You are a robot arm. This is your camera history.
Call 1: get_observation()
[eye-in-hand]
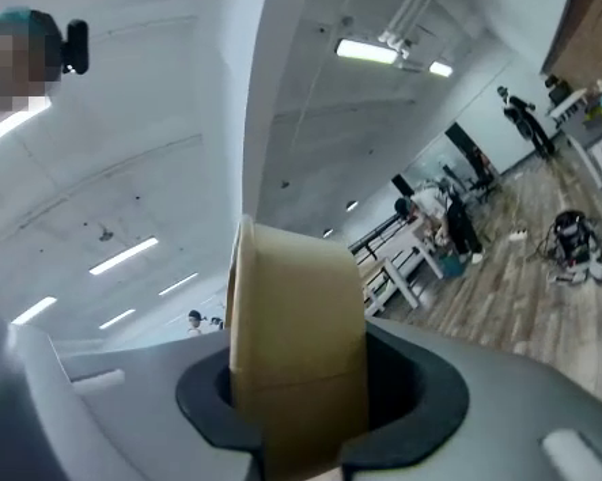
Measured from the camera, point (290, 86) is 2.46 m away.
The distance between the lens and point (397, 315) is 2.43 m.
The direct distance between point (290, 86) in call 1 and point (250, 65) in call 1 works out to 2.04 m.
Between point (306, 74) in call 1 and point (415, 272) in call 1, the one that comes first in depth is point (306, 74) in call 1.
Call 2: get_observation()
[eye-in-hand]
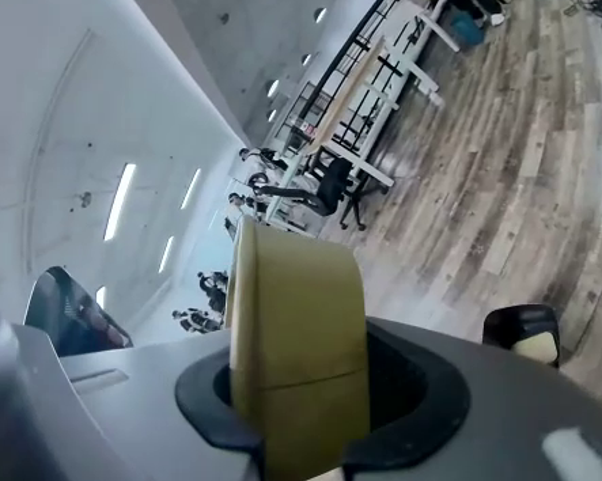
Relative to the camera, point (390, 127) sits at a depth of 2.11 m.
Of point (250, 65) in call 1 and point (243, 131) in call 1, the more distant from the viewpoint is point (243, 131) in call 1.
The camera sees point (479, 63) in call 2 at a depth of 0.95 m.
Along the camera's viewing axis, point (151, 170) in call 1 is 2.58 m out.
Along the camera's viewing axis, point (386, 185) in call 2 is 1.69 m out.
